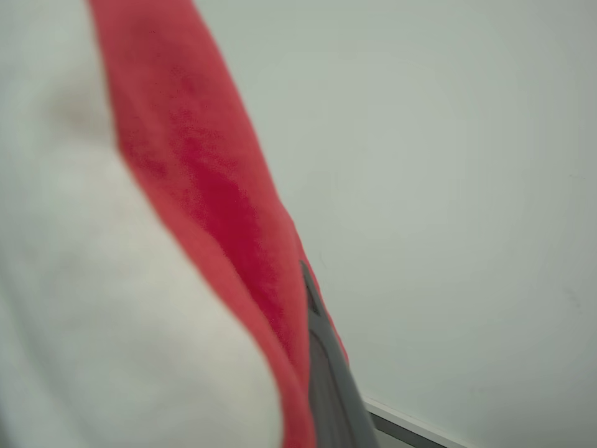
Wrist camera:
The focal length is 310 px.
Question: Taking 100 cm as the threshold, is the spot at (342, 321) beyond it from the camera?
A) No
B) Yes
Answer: A) No

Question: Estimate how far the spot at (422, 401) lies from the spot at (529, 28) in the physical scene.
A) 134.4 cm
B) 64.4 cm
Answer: B) 64.4 cm

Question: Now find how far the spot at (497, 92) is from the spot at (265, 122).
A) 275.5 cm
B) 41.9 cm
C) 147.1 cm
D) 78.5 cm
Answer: B) 41.9 cm

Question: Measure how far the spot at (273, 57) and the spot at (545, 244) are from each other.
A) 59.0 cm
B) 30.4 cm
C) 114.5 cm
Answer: A) 59.0 cm

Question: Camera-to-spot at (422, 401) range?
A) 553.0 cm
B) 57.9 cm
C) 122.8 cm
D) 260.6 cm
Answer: B) 57.9 cm

